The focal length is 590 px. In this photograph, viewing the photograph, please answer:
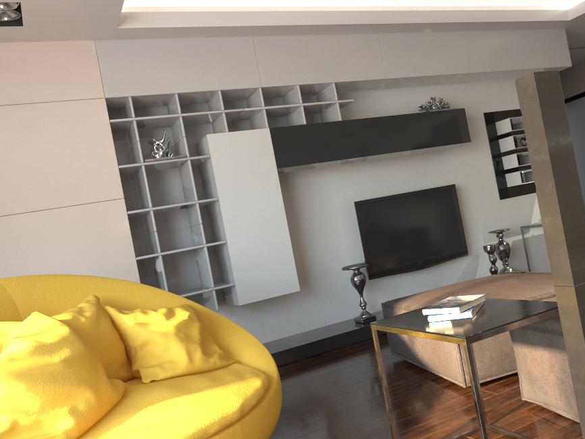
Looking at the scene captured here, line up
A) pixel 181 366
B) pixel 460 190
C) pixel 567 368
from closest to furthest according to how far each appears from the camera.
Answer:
pixel 567 368 → pixel 181 366 → pixel 460 190

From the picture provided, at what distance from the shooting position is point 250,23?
442 cm

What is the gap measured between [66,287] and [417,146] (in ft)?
10.5

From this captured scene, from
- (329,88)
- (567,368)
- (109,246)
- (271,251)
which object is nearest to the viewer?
(567,368)

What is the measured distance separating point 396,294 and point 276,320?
116 cm

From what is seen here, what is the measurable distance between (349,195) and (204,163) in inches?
52.8

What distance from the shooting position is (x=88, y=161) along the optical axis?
4.15 metres

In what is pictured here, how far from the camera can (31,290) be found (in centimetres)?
281

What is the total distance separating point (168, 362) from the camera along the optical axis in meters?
2.61

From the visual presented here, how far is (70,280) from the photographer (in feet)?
9.78

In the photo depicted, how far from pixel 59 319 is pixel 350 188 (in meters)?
3.17

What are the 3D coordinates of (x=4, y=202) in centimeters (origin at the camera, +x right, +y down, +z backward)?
(-180, -11, -396)

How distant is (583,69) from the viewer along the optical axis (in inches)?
305

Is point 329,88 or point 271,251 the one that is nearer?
point 271,251

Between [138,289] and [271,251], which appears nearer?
[138,289]

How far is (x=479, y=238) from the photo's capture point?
18.9ft

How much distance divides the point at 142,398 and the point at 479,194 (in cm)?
433

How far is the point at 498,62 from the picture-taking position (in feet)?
18.1

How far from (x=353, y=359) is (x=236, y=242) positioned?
121cm

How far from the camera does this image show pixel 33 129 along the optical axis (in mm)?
4054

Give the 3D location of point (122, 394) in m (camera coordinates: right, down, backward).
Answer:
(-0.64, 0.66, -2.34)

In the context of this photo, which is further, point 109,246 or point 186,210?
point 186,210

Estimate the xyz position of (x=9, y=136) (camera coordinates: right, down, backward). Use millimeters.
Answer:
(-1787, -528, -4001)
